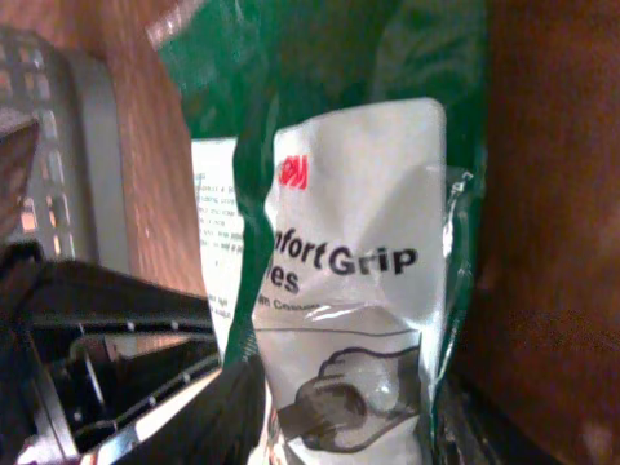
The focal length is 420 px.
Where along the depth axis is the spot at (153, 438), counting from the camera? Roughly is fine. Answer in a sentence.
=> That's 6 cm.
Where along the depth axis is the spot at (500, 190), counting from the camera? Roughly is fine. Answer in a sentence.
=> That's 8 cm.
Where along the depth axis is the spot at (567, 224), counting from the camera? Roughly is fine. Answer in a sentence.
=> That's 7 cm.
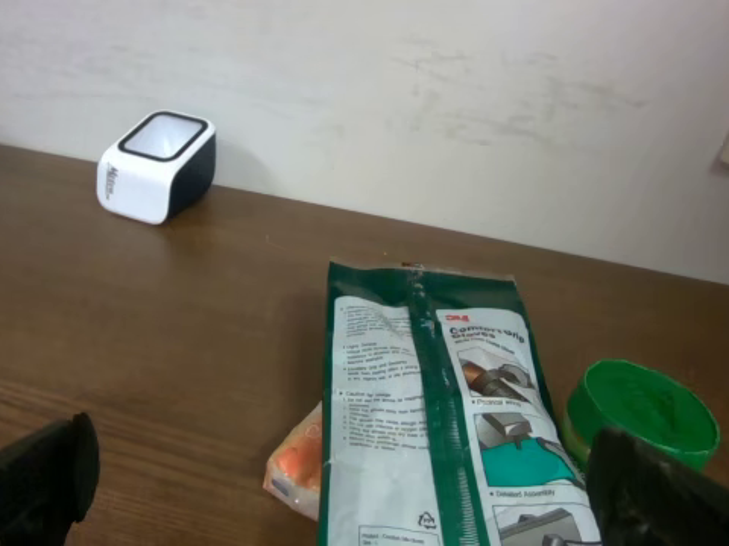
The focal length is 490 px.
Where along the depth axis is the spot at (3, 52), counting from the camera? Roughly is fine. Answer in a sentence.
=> That's 58 cm.
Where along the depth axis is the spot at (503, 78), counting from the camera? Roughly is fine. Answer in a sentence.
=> That's 54 cm.
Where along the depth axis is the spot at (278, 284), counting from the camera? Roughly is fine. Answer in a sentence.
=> That's 46 cm.
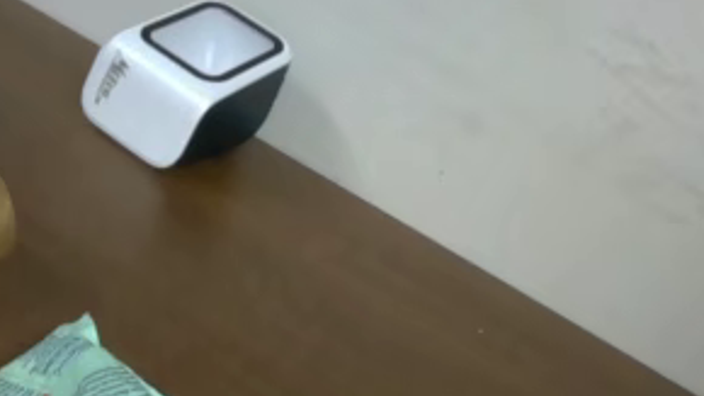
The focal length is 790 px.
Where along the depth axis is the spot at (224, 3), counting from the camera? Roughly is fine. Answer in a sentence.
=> That's 61 cm.
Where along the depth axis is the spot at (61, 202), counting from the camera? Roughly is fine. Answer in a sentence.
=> That's 45 cm.
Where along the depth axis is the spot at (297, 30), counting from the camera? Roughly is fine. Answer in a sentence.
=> That's 63 cm.
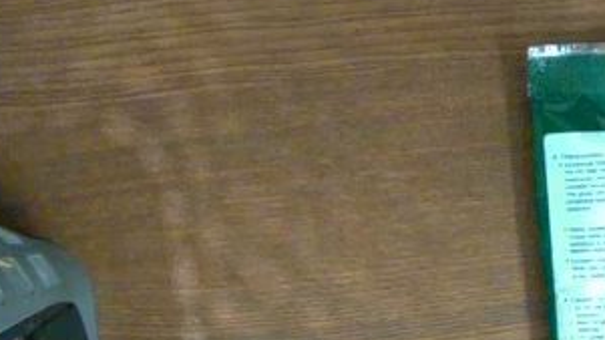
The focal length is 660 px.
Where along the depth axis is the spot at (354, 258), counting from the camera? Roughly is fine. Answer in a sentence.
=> That's 35 cm.
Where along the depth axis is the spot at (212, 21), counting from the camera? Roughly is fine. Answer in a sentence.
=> That's 36 cm.
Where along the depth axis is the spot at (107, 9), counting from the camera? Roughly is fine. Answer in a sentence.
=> That's 37 cm.
